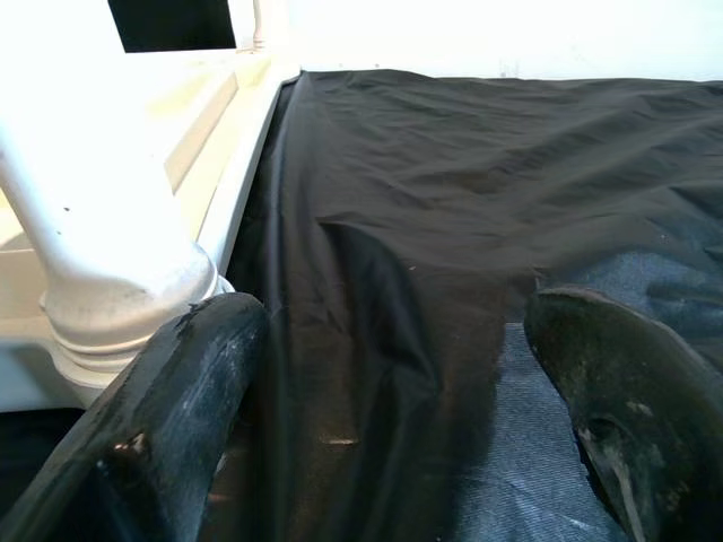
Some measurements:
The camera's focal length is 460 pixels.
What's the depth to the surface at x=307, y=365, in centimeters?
16.5 cm
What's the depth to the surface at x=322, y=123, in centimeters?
44.9 cm
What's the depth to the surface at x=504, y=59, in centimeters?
54.7 cm
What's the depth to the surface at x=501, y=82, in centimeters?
55.5 cm
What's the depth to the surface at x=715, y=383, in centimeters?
6.0 cm
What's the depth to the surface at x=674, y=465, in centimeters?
6.1 cm
